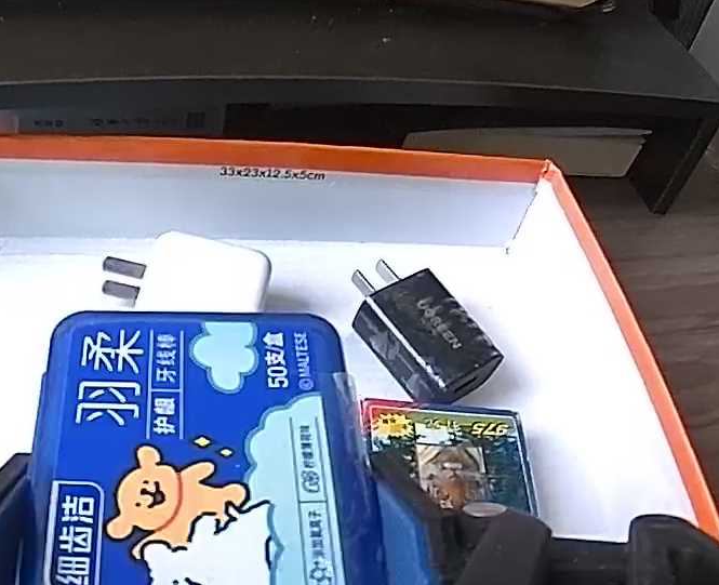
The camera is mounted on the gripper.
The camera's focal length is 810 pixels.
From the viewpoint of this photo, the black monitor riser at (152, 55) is 259 millimeters away.
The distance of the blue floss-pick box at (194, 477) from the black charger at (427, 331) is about 163 millimeters.
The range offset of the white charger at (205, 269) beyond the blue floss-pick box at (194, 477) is 136 millimeters.
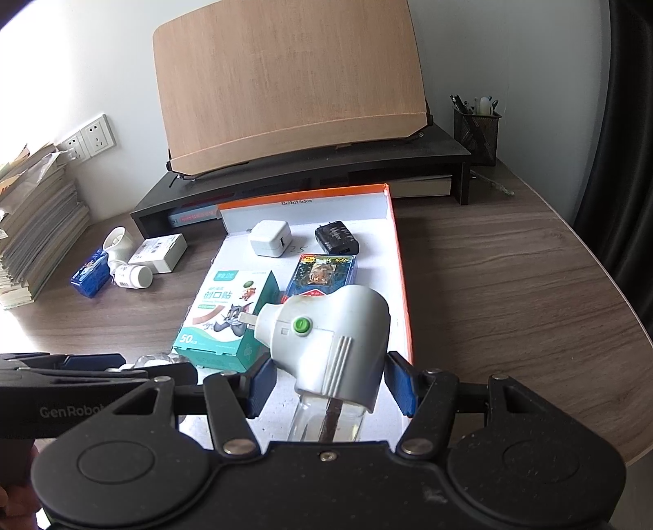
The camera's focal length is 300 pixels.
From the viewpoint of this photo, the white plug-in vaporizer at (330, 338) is 117 millimeters away.
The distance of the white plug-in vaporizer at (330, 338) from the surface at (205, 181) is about 369 millimeters.
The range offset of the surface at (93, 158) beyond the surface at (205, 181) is 109 millimeters.
